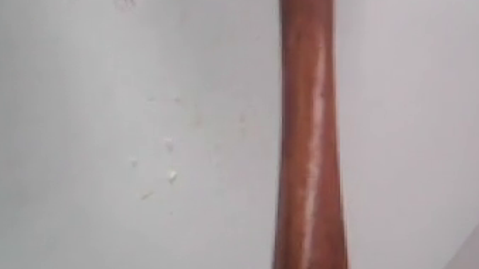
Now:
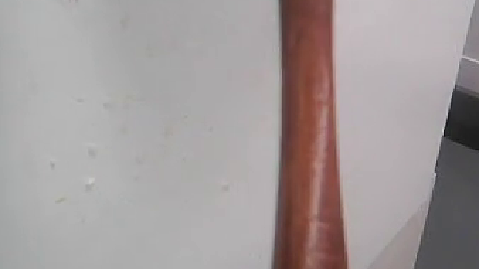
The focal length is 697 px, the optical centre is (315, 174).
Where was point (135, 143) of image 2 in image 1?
[210, 133]
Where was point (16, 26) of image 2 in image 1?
[78, 38]
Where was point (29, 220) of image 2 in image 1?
[117, 218]
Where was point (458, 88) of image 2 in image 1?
out of view
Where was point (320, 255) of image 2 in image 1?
moved
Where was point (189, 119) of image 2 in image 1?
[261, 103]
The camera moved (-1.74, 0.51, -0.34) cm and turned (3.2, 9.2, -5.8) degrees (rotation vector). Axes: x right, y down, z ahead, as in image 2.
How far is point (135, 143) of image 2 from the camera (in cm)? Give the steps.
Match in image 1: (210, 133)
Lens distortion: small
With the camera's turn undone = (210, 133) rotated by (-3.2, -9.2, 5.8) degrees = (95, 155)
Parallax in x = 95 - 135 = -40 px
Pixels from centre = 95 - 315 = -220 px
Depth = (focal length * move right - pixels from centre * move ahead) / parallax = (697 * (-1.74) - (-220) * (-0.34)) / (-40) = (-1212.78 - 74.8) / (-40) = -1287.58 / (-40) = 32.2 cm
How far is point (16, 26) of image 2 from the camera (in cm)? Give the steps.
Match in image 1: (78, 38)
Lens distortion: small
With the camera's turn undone = (78, 38) rotated by (-3.2, -9.2, 5.8) degrees = (-37, 40)
Parallax in x = -37 - 16 = -53 px
Pixels from centre = -37 - 315 = -352 px
Depth = (focal length * move right - pixels from centre * move ahead) / parallax = (697 * (-1.74) - (-352) * (-0.34)) / (-53) = (-1212.78 - 119.68) / (-53) = -1332.46 / (-53) = 25.1 cm
